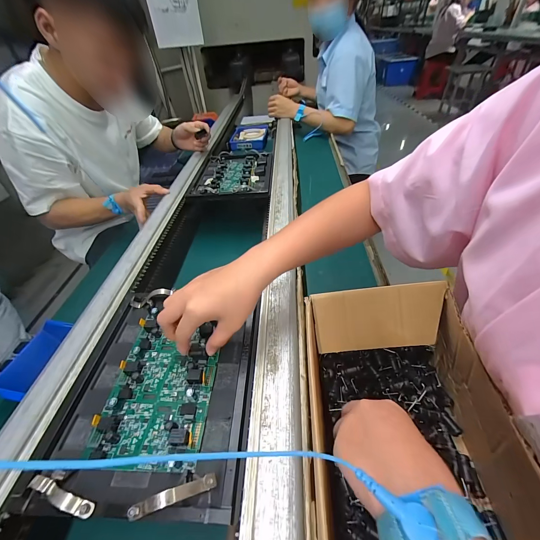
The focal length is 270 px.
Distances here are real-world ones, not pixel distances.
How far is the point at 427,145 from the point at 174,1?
4.215 ft

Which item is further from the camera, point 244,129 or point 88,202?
point 244,129

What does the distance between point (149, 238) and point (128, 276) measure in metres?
0.095

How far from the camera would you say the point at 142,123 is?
33.40 inches

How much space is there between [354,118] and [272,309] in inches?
34.18

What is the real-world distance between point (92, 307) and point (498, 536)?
1.677 ft

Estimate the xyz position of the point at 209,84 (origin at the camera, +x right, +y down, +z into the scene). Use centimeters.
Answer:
(-39.7, -120.8, 173.8)

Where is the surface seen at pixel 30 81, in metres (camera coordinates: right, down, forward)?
(-0.507, -0.399, 0.566)

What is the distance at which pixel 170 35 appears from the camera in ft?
3.602

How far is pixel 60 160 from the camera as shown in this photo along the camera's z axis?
603mm

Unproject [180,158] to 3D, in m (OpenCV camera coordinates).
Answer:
(-0.354, -0.440, 1.056)

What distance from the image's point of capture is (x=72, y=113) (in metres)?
0.627

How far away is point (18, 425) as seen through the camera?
0.277 m

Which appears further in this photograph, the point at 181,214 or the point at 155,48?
the point at 155,48

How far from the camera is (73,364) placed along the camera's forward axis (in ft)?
1.077

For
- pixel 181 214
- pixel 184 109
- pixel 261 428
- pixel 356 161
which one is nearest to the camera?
pixel 261 428

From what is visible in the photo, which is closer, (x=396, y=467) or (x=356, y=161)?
(x=396, y=467)

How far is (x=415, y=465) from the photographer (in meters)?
0.170

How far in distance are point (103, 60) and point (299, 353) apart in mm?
706

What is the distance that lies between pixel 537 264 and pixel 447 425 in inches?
8.06

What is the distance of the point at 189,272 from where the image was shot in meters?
0.674

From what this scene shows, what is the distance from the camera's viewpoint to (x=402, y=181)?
278 mm

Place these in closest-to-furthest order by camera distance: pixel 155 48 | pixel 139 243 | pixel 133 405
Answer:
pixel 133 405 < pixel 139 243 < pixel 155 48
